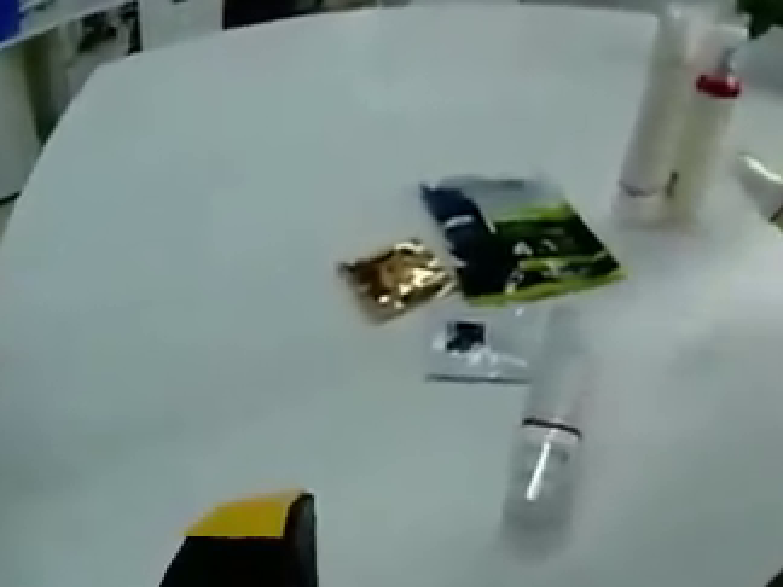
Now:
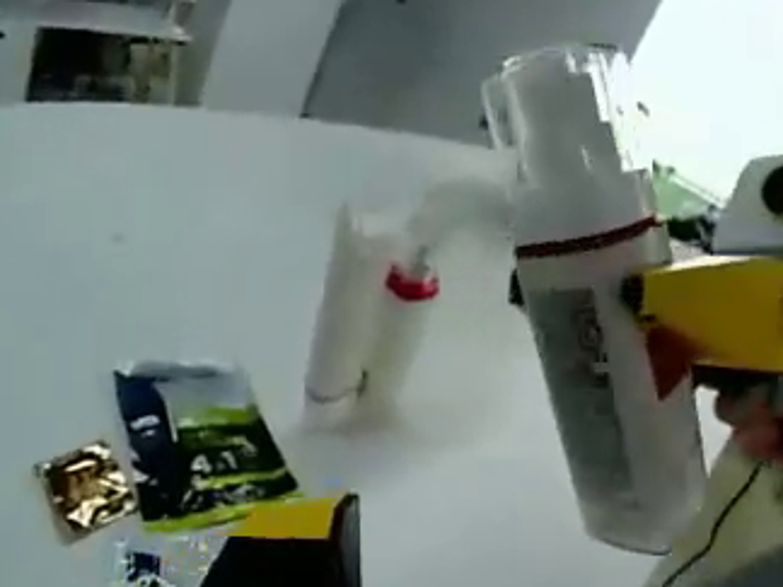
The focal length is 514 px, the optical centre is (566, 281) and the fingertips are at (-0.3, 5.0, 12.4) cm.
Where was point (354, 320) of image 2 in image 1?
[668, 116]
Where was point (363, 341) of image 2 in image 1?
[675, 138]
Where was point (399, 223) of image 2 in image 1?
[708, 26]
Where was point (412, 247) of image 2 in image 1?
[718, 49]
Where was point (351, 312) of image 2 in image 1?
[666, 109]
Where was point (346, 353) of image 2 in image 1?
[661, 148]
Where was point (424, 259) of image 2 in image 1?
[728, 61]
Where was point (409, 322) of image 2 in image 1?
[717, 118]
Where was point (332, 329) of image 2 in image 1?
[649, 125]
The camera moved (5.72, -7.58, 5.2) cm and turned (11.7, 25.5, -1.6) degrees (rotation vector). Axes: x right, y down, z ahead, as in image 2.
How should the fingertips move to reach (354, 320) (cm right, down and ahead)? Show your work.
In image 1: (668, 116)
Lens distortion: too large to triangulate
Estimated depth ≈ 32.6 cm
Right of the camera ≈ -14.4 cm
Down from the camera ≈ 2.6 cm
Offset = (right, down, depth) - fingertips = (-14.4, 2.6, 32.6) - (-0.3, 5.0, 12.4) = (-14.1, -2.4, 20.2) cm
Between the fingers? no
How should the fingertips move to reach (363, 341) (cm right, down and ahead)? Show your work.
In image 1: (675, 138)
Lens distortion: too large to triangulate
Estimated depth ≈ 34.9 cm
Right of the camera ≈ -14.7 cm
Down from the camera ≈ 4.4 cm
Offset = (right, down, depth) - fingertips = (-14.7, 4.4, 34.9) - (-0.3, 5.0, 12.4) = (-14.4, -0.6, 22.5) cm
Between the fingers? no
